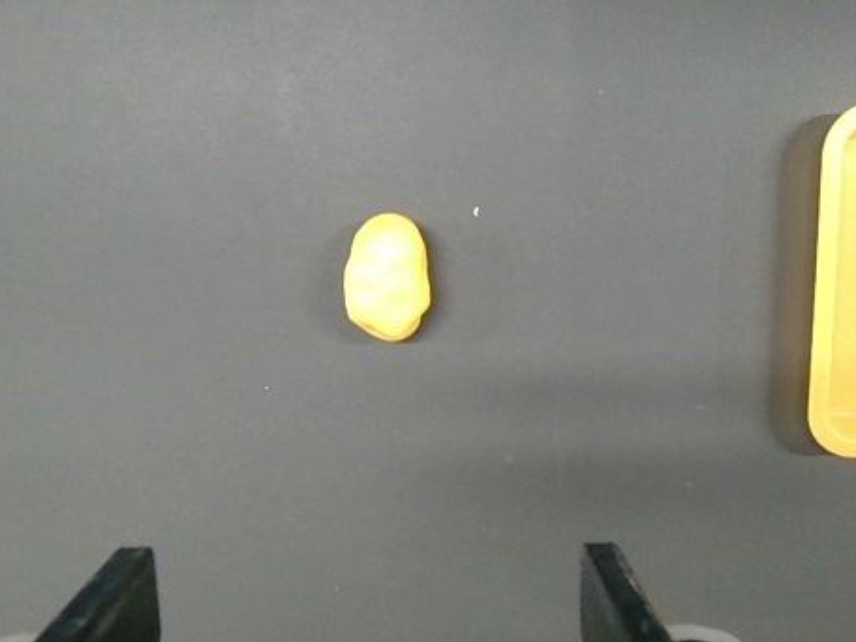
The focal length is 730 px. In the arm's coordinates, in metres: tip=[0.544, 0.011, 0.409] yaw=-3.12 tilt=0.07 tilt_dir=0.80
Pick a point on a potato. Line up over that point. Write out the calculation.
Potato: pixel (385, 276)
Where the gripper would land: (431, 323)
Gap right in the picture ≈ -0.030 m
Gap up in the picture ≈ 0.042 m
Picture right, in the arm's axes = (cos(yaw), sin(yaw)) = (cos(-3.12), sin(-3.12)) = (-1.000, -0.022)
Picture up, in the arm's axes = (-sin(yaw), cos(yaw)) = (0.022, -1.000)
Move = gap right × picture right + gap up × picture up = -0.030 × (-1.000, -0.022) + 0.042 × (0.022, -1.000) = (0.031, -0.041) m
New position = tip + move = (0.544, 0.011) + (0.031, -0.041) = (0.575, -0.030) m
Length of the move = √(0.031² + (-0.041)²) = 0.051 m
Lined up before moving (within 0.02 m)? 0.051 ≥ 0.02, so no
